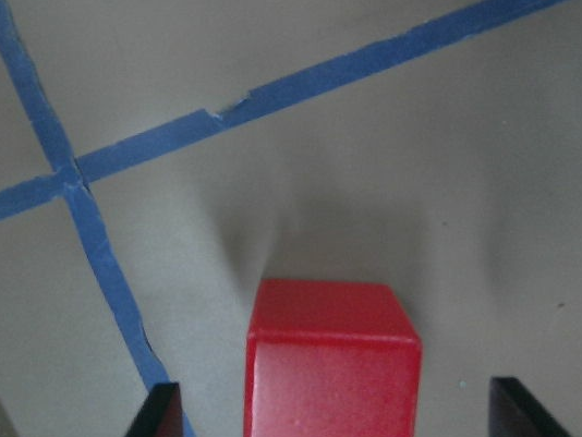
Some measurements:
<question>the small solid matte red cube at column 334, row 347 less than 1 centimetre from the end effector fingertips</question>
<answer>no</answer>
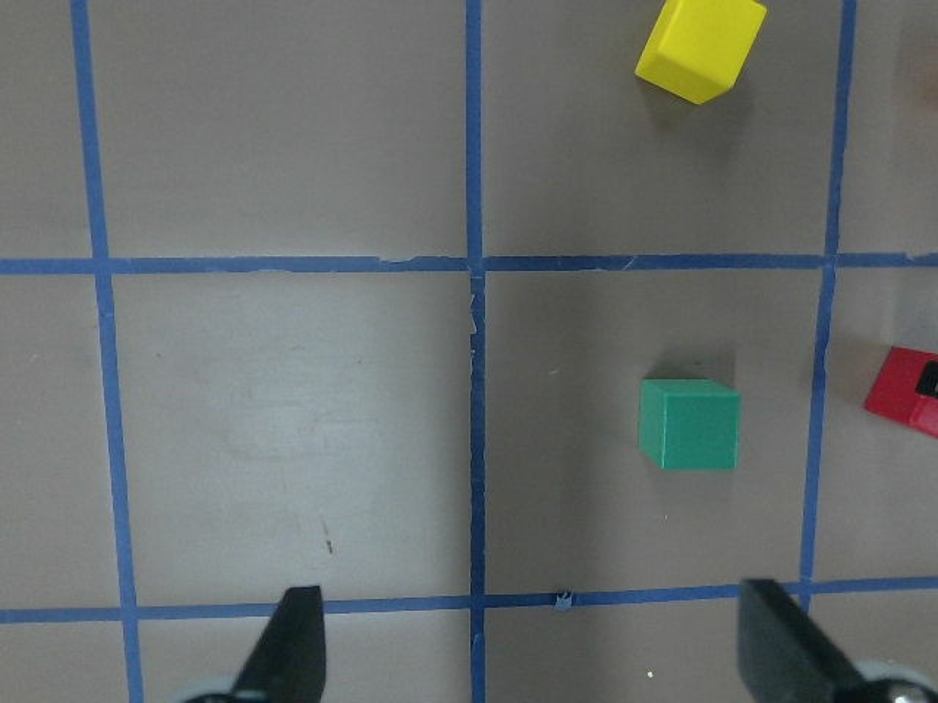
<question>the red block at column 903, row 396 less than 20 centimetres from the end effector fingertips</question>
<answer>no</answer>
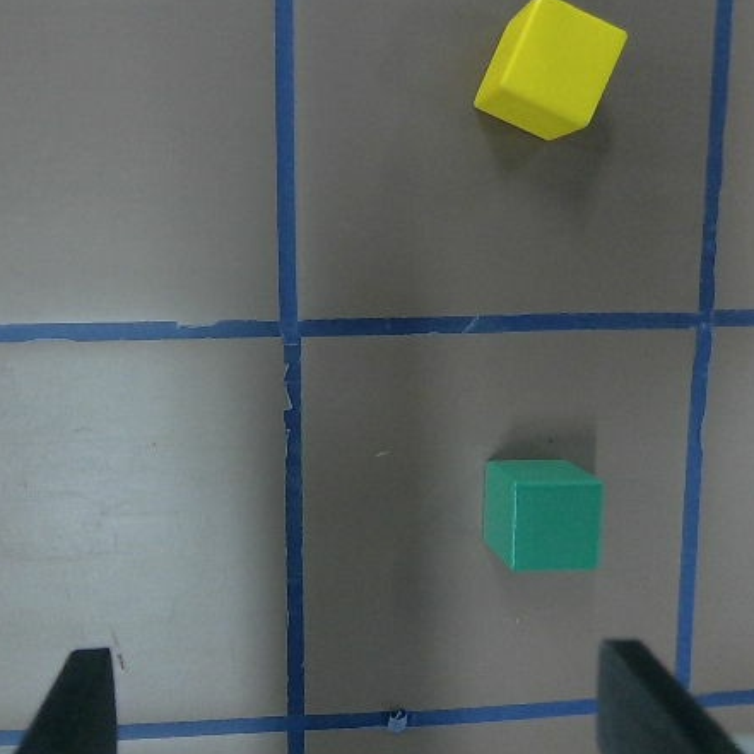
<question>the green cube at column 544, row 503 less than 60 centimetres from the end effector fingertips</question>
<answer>yes</answer>
